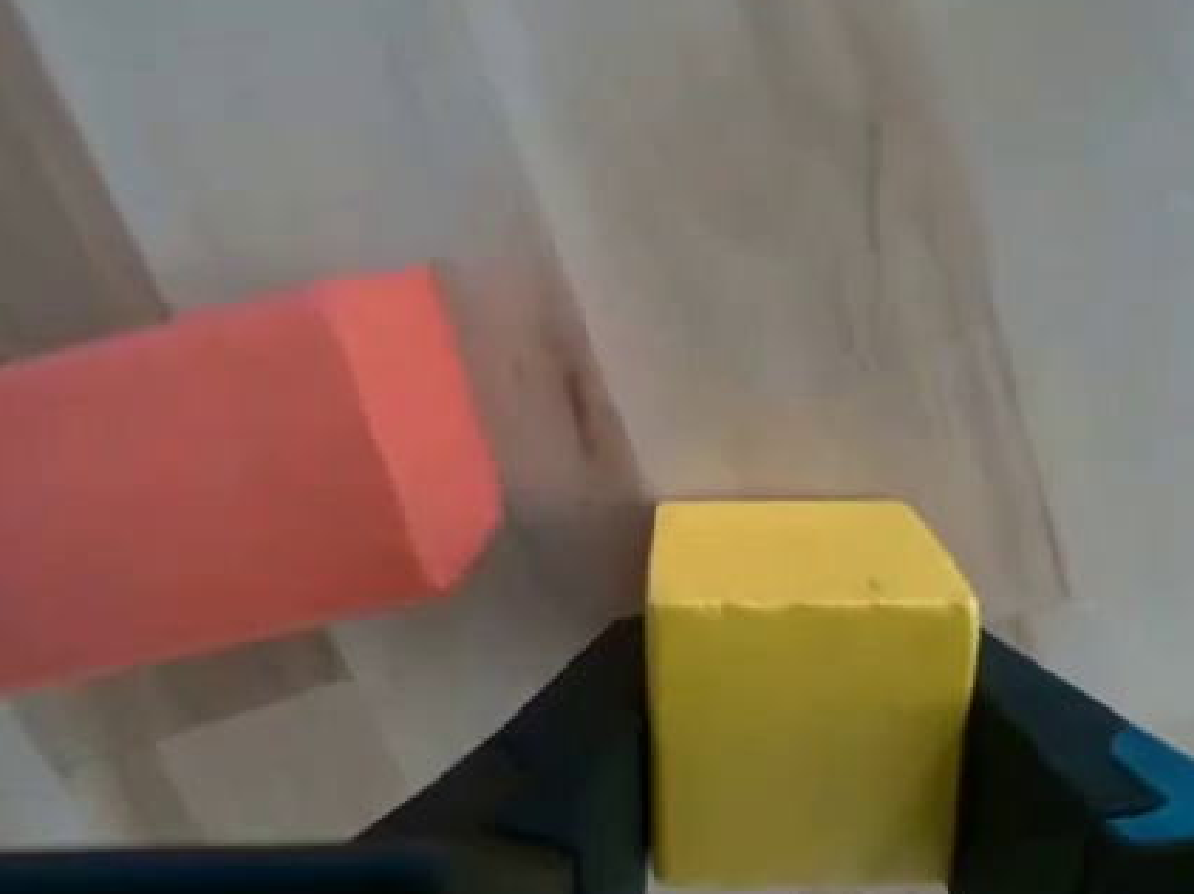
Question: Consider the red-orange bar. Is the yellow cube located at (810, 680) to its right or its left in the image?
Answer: Right.

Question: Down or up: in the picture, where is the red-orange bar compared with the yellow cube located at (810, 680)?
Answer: Up.

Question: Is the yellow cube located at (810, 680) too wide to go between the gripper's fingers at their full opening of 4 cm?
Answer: No.

